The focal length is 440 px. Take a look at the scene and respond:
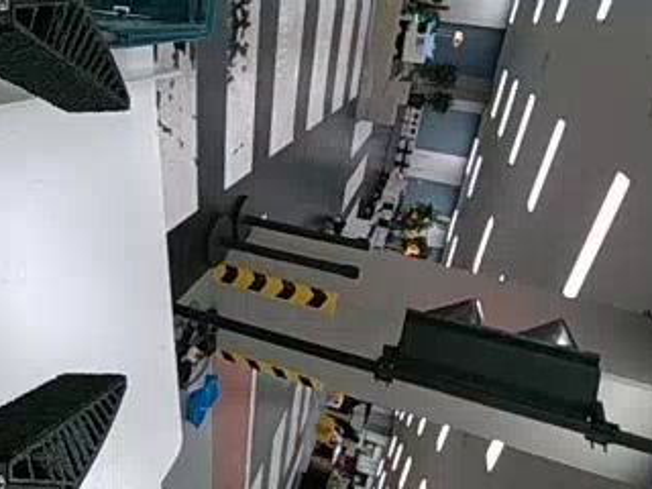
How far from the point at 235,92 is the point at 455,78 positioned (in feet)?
42.918

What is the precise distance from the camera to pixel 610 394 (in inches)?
92.63

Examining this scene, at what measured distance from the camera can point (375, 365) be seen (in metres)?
1.752

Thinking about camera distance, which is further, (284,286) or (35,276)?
(284,286)

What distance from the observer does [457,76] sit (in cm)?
1407.8

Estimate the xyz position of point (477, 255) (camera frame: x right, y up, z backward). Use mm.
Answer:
(3080, -230, -9271)

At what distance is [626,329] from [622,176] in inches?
63.41

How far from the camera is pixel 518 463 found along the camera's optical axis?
14.975 feet

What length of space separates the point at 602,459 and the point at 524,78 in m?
8.343

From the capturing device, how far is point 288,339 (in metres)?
1.821

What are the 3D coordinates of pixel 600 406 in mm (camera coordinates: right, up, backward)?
(995, -593, -1675)

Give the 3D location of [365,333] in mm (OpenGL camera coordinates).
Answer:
(229, -527, -2650)

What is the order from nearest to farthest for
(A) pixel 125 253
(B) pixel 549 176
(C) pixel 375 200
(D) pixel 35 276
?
1. (D) pixel 35 276
2. (A) pixel 125 253
3. (B) pixel 549 176
4. (C) pixel 375 200

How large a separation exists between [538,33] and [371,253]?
7839 mm

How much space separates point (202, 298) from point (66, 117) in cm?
237.9

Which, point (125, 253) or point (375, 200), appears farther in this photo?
point (375, 200)

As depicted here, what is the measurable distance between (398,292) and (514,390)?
1.115 meters

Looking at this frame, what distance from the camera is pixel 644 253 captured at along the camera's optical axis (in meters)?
3.185

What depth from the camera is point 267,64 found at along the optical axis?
2.836 metres

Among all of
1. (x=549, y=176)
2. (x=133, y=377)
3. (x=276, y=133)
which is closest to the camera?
(x=133, y=377)

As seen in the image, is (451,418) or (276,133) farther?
(276,133)

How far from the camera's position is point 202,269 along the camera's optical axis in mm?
2609

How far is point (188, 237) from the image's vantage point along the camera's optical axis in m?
2.323
